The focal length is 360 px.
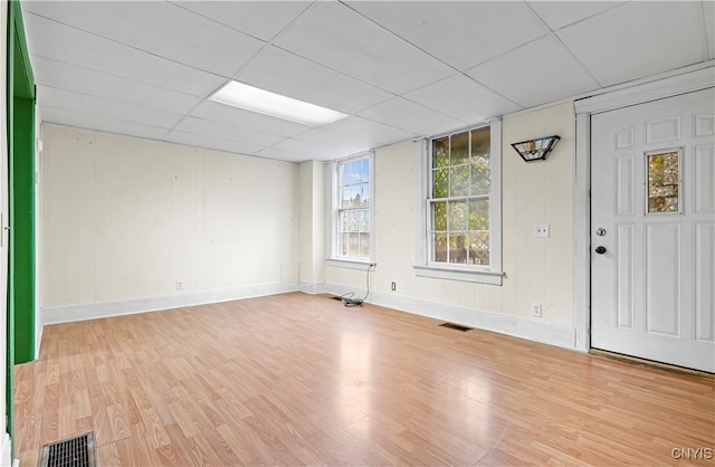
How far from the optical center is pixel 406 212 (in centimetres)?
486

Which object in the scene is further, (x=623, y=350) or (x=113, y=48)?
(x=623, y=350)

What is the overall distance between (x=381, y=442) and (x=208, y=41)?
2.61 m

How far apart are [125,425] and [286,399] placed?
35.3 inches

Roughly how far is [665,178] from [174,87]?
4072mm

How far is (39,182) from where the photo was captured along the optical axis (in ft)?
11.8

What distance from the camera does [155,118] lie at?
3.87 metres

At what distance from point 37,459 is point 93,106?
3120mm

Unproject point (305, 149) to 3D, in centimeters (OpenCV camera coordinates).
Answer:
(-77, -126, 532)

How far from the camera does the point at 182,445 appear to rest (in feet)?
5.97

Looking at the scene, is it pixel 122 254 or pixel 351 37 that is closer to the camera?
pixel 351 37

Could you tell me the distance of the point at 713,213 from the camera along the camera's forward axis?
263cm

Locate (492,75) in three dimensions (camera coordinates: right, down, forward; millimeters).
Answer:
(1063, -1248, 2818)

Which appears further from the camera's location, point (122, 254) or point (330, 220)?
point (330, 220)

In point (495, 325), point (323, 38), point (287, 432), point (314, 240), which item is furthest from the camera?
point (314, 240)

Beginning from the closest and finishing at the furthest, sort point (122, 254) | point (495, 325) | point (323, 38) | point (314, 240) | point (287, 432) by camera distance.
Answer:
point (287, 432), point (323, 38), point (495, 325), point (122, 254), point (314, 240)

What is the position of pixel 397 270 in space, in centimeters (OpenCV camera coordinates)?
(55, 52, 499)

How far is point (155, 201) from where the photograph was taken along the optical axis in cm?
484

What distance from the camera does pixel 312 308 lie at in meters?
4.96

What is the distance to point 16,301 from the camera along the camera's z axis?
9.24 feet

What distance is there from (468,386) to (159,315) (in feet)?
12.7

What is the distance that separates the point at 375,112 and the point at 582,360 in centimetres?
295

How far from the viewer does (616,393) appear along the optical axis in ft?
7.83
